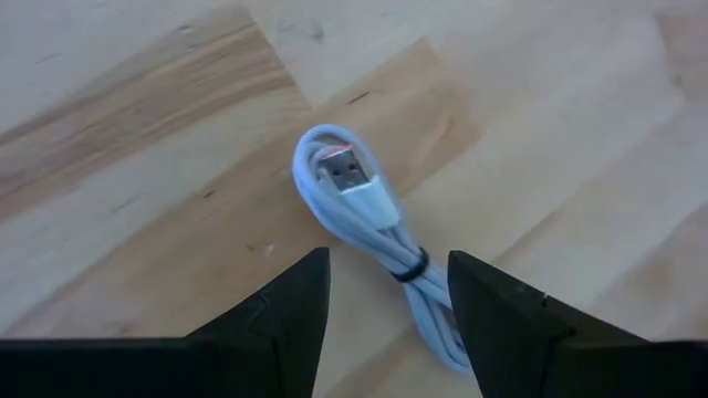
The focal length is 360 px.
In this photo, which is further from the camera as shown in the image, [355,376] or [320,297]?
[355,376]

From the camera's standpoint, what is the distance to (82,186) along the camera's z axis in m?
0.108

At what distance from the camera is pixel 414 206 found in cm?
13.2

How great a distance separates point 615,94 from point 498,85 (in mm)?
53

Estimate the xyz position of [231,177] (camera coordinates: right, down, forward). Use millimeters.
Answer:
(-41, -8, 117)

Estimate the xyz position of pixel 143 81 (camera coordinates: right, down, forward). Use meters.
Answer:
(-0.065, -0.037, 0.108)

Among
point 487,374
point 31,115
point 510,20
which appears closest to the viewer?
point 487,374

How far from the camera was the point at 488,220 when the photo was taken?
13.9cm

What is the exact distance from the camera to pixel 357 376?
0.451ft

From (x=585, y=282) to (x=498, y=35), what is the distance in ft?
0.359

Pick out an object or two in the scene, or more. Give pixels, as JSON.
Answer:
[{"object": "white USB cable", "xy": [371, 210]}]

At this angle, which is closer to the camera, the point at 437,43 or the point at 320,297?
the point at 320,297

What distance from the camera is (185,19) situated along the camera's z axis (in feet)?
0.354

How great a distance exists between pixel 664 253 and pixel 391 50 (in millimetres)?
153

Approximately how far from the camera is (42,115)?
10.4 centimetres

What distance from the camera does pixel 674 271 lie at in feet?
0.536

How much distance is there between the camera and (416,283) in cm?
12.8

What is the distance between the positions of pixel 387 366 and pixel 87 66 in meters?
0.143
